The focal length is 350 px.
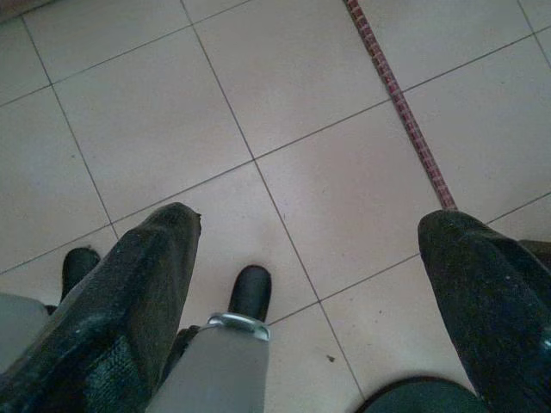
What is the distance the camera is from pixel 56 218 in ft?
2.099

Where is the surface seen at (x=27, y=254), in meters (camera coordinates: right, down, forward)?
(-0.451, 0.096, 0.635)

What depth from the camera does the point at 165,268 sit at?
72mm

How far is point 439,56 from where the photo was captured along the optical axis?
671 millimetres

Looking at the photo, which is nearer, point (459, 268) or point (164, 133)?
point (459, 268)

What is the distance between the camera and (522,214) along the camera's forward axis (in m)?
0.664

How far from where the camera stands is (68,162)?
2.121ft

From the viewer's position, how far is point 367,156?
658 millimetres

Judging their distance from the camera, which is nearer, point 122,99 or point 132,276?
point 132,276

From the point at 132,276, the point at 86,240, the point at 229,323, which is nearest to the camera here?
the point at 132,276

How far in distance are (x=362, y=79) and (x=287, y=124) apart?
6.67 inches

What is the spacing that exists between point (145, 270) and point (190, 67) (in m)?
0.664

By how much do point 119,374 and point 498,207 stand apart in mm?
764

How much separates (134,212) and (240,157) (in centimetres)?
22.3

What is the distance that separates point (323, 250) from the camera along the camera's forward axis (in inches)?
25.71

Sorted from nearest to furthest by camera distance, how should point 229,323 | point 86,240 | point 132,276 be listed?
point 132,276, point 229,323, point 86,240

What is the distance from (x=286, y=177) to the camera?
2.151 feet

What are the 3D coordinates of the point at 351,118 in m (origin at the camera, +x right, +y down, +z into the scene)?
(0.150, -0.161, 0.659)

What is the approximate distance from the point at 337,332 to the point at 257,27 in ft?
1.971

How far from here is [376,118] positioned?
0.661 meters

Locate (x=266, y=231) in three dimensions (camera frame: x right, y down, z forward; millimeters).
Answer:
(-13, 56, 652)

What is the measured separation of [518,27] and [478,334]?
33.33 inches

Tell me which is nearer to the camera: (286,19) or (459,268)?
(459,268)
